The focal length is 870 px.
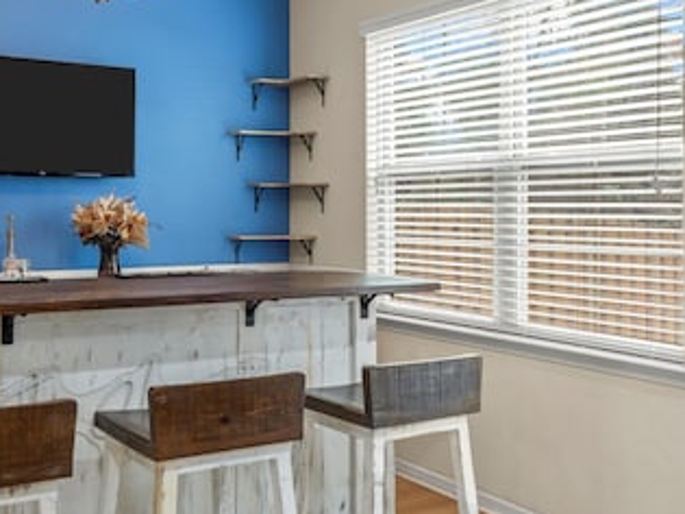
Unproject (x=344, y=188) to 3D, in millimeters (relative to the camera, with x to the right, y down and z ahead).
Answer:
(6, -383, 4824)

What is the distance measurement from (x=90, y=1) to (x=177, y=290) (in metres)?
2.59

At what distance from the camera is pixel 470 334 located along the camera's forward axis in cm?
396

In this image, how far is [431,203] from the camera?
4.27 meters

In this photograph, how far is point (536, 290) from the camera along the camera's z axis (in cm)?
374

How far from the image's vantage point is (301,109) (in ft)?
16.8

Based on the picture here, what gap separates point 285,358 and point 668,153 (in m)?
1.54

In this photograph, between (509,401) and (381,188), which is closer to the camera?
(509,401)

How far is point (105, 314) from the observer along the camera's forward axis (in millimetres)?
2481

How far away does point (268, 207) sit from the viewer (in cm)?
520

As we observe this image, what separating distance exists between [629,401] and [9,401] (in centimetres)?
220

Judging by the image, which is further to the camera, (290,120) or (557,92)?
(290,120)

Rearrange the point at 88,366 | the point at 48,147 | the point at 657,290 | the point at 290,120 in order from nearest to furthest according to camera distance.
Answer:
the point at 88,366 → the point at 657,290 → the point at 48,147 → the point at 290,120

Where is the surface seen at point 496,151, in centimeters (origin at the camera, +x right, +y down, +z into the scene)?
(67, -47, 388)

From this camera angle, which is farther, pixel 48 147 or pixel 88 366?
pixel 48 147

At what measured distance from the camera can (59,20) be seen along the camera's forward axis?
4.34 m

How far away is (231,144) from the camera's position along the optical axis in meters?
4.99

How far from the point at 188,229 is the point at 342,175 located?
0.92 m

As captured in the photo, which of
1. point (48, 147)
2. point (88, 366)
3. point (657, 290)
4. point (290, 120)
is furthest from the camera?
point (290, 120)

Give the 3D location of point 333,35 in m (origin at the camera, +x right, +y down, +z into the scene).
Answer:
(-0.05, -1.24, 4.83)

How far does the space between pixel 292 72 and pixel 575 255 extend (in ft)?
7.65

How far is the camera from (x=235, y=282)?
2675mm

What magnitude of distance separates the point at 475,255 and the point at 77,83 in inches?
86.0
